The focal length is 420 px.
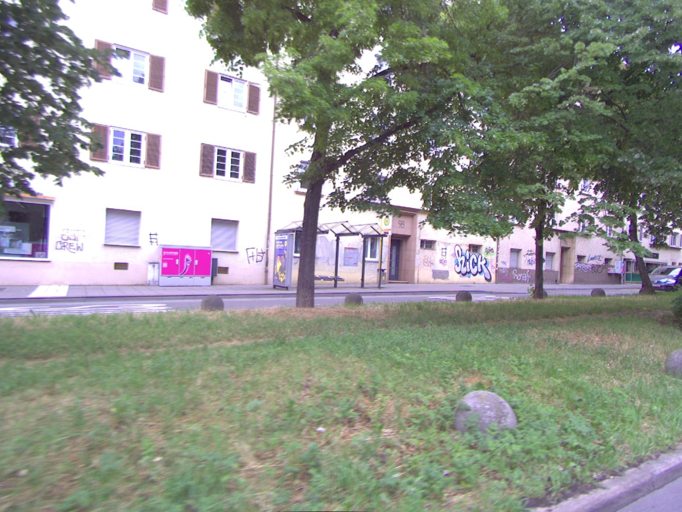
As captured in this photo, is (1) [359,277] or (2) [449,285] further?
(2) [449,285]

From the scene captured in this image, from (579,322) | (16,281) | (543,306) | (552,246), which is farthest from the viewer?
(552,246)

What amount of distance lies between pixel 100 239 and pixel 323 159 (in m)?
11.3

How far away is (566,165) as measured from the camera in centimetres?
695

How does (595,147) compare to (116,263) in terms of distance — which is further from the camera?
(116,263)

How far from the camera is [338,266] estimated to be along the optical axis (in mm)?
21326

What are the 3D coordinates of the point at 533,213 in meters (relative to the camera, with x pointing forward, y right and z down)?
(12.26, 5.53, -1.18)

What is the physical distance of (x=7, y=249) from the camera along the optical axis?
14.5 m

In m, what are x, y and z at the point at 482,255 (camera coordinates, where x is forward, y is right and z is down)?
(27.22, 9.07, -0.02)

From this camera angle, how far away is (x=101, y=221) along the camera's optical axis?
1560 cm

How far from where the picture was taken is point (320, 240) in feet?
67.9

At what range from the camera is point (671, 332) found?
742 centimetres

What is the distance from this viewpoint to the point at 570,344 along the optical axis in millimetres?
5949

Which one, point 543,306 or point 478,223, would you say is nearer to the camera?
point 478,223

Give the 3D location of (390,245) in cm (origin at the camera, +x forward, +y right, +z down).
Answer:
(2427, 283, -56)

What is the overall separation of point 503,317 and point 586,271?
30.9 m

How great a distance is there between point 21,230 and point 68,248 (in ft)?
5.97

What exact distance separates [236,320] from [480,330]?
3.61 metres

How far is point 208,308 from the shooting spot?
7177 millimetres

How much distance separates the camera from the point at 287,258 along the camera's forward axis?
644 inches

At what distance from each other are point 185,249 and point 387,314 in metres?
11.6

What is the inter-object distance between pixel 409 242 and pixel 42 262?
17.4 meters

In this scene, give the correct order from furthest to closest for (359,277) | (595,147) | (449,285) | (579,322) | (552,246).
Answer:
(552,246) > (449,285) > (359,277) > (579,322) > (595,147)
